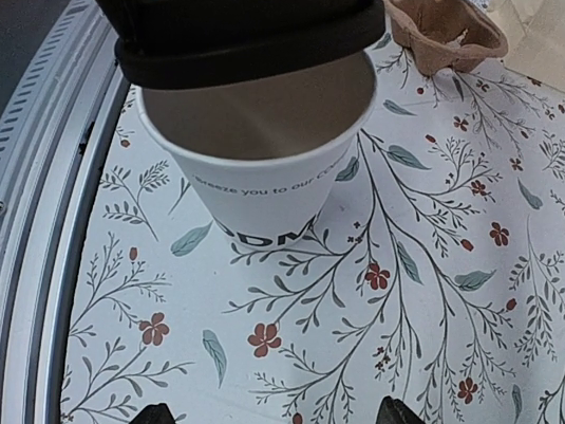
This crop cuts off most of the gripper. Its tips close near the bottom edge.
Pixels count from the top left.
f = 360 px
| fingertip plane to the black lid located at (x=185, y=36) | 2.6 cm. |
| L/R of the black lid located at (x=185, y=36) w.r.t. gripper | Left. |
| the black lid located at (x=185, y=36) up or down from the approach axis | Up. |
